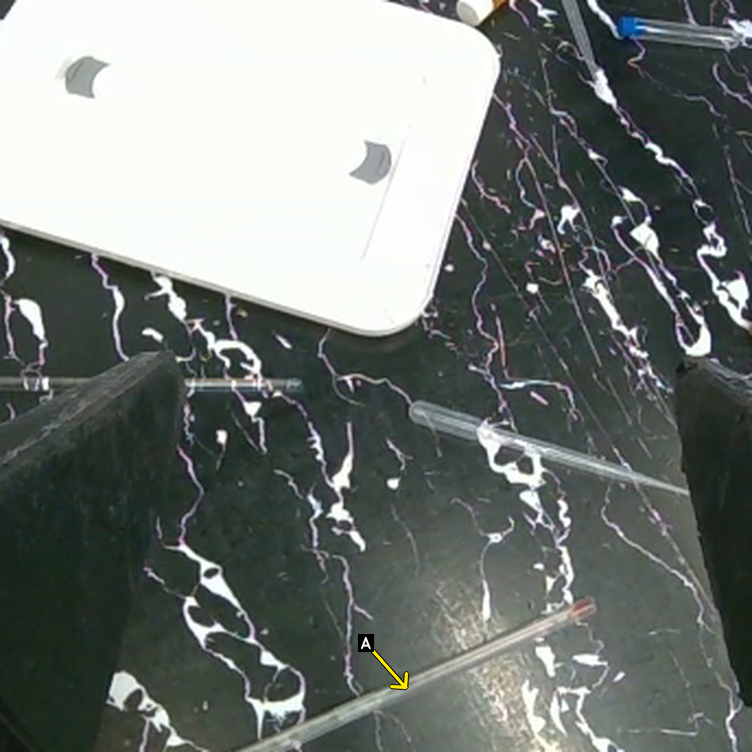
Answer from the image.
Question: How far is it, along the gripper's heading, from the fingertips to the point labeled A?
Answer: 23 mm.

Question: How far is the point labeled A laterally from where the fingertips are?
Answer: Left 11 mm.

